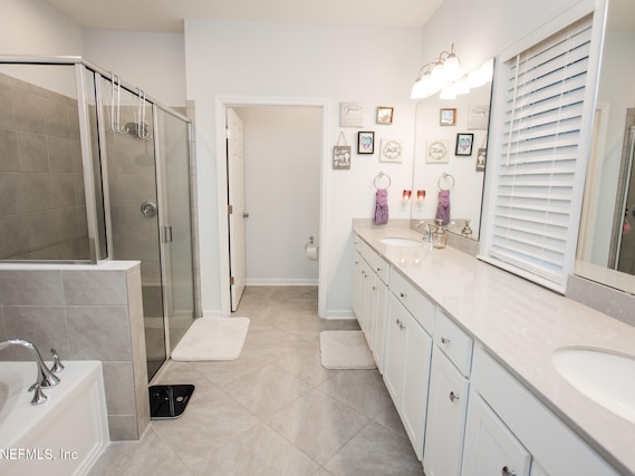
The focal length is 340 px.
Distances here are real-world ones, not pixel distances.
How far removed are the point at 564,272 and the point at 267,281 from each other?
3377 millimetres

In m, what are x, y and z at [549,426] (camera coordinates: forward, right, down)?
(0.74, 0.49, 0.40)

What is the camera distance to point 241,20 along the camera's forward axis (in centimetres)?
288

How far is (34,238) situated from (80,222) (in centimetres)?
76

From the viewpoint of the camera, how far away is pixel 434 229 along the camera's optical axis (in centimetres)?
268

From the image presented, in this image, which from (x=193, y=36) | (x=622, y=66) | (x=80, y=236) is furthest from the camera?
(x=193, y=36)

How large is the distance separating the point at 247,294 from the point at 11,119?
2.58m

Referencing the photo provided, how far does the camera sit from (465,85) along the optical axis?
2232mm

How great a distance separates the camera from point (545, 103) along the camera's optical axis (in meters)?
1.56

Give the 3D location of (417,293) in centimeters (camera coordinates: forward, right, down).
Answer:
(154, 45, 25)

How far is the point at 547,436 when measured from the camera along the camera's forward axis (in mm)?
747

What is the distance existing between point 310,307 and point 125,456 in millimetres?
2204

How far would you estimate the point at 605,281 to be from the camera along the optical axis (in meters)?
1.23

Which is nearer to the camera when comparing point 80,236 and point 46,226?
point 80,236

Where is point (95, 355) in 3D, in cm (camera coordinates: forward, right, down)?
(166, -109, 57)

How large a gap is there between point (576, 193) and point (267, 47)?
261 centimetres

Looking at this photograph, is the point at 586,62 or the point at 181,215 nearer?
the point at 586,62

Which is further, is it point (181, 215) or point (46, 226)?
point (181, 215)

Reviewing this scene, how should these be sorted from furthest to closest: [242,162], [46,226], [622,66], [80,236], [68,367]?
1. [242,162]
2. [46,226]
3. [80,236]
4. [68,367]
5. [622,66]

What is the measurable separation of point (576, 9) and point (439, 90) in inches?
50.4

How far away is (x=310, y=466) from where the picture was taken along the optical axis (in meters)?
1.62

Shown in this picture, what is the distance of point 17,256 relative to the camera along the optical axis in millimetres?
2171

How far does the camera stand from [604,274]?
1.25 m
